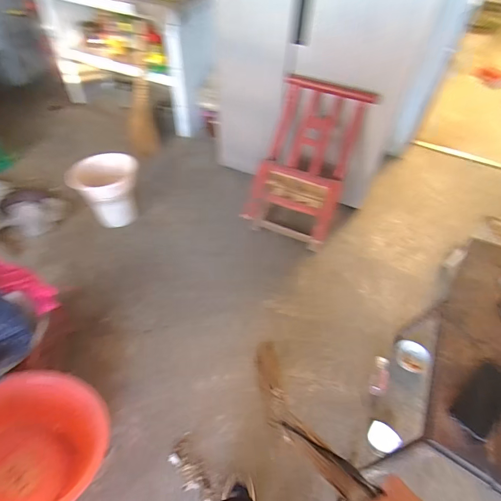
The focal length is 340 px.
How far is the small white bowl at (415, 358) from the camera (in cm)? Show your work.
Opposite edges: (395, 357), (431, 357)
True size ≈ 14.7 cm
Size in pixels = 431 − 395 = 36 px
Distance from the camera = focal length × true size ÷ size in pixels = 340 × 14.7 ÷ 36 = 138.8 cm
